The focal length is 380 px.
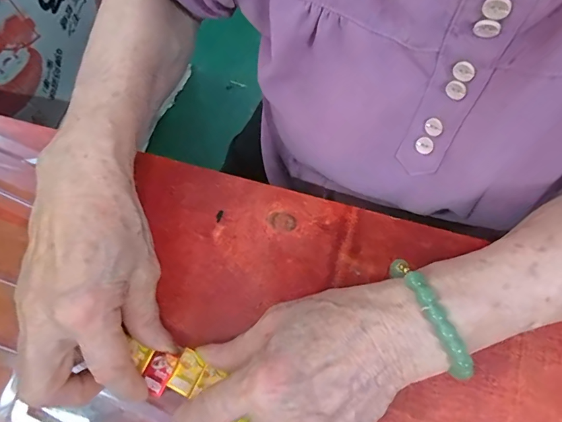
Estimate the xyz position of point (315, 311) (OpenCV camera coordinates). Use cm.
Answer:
(1.8, 5.3, 20.1)

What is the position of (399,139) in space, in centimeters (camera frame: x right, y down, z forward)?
(8.7, -5.2, 27.7)

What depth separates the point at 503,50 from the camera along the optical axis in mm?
204

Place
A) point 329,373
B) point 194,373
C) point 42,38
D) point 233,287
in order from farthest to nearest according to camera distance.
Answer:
point 42,38
point 233,287
point 194,373
point 329,373

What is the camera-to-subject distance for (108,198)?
0.207m

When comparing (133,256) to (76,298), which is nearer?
(76,298)

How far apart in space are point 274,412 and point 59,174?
0.167 meters

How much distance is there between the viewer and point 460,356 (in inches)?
7.42

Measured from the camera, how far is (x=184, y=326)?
259mm

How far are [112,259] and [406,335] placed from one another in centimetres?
15.6

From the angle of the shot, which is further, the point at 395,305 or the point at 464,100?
the point at 464,100

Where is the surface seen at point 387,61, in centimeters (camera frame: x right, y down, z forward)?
(6.9, -9.6, 24.4)

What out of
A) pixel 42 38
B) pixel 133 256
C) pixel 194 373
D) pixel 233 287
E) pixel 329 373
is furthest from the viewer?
pixel 42 38

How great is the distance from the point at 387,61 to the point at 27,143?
0.910ft

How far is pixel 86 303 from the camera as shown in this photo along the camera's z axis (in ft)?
0.617

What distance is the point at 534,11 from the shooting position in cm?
18.1

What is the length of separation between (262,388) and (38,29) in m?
0.665

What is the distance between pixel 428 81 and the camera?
243mm

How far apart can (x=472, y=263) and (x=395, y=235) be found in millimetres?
73

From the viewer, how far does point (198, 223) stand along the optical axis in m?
0.277

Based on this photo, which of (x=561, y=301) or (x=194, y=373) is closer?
(x=561, y=301)

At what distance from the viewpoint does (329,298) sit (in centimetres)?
20.6

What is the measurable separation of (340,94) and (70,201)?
0.187m
